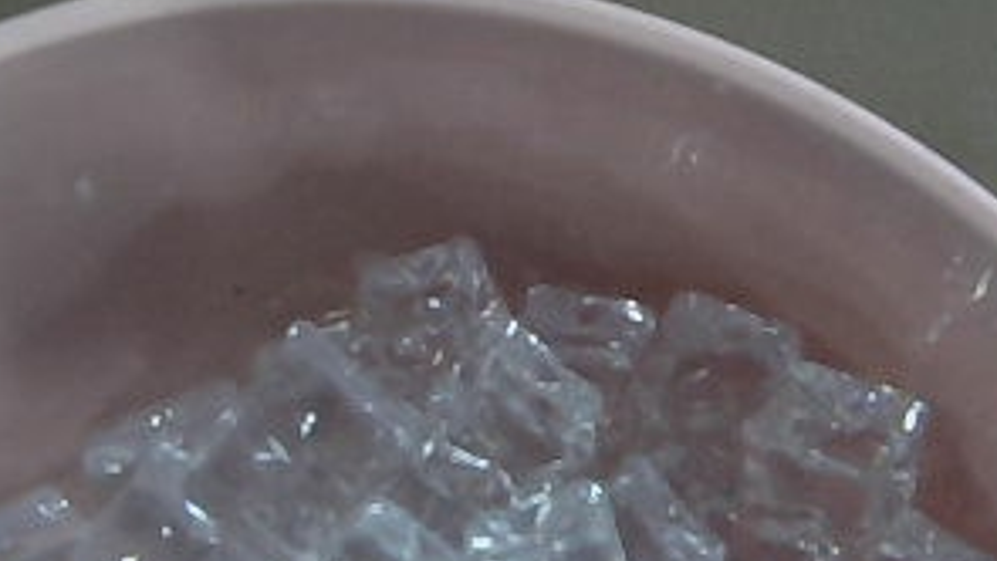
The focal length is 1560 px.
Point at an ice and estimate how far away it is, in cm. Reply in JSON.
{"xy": [599, 332], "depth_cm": 21.6}
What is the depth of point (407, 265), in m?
0.224
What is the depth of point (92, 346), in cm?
22.5
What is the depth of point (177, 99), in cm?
17.4
